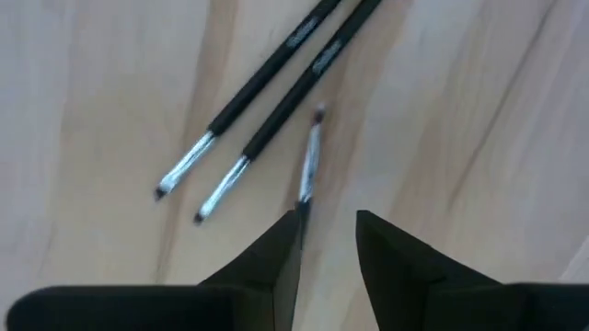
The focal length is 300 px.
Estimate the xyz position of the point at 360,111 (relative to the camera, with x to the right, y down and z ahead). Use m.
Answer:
(0.025, -0.023, 0.118)

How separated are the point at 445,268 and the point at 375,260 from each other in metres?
0.023

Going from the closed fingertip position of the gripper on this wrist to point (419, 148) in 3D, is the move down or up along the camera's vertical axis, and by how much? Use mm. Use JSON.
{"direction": "up", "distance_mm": 27}

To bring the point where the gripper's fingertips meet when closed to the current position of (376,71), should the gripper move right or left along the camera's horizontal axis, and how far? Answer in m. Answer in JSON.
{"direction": "right", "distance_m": 0.020}

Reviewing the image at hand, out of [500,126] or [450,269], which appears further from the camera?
[500,126]

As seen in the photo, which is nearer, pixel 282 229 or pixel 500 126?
pixel 282 229

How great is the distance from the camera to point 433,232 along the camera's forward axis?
13.6 cm

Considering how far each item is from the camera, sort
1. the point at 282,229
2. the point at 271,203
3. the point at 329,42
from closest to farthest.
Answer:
the point at 282,229
the point at 329,42
the point at 271,203

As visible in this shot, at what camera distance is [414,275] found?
2.43 inches

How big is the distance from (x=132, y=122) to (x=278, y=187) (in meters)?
0.064

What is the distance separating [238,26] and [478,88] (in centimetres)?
9.5

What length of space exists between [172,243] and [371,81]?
0.111 m

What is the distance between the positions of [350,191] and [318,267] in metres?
0.040

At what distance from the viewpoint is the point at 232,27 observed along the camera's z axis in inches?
4.23

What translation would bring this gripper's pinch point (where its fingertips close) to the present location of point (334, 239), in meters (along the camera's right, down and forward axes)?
(0.007, 0.013, 0.027)

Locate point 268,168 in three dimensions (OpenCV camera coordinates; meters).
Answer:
(-0.012, 0.000, 0.125)

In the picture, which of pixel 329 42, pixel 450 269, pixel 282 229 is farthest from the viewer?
pixel 329 42

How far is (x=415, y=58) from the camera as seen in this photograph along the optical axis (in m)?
0.112

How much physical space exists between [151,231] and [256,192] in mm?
51

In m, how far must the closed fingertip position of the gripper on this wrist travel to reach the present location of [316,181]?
0.022

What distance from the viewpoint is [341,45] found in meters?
0.109

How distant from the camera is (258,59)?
111mm

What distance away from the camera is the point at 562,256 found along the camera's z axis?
141mm

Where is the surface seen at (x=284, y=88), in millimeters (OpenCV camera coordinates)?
(-5, -31, 115)

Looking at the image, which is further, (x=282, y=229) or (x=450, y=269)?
(x=282, y=229)

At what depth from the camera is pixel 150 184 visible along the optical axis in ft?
0.414

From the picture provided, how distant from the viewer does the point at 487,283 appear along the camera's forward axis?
5.6 centimetres
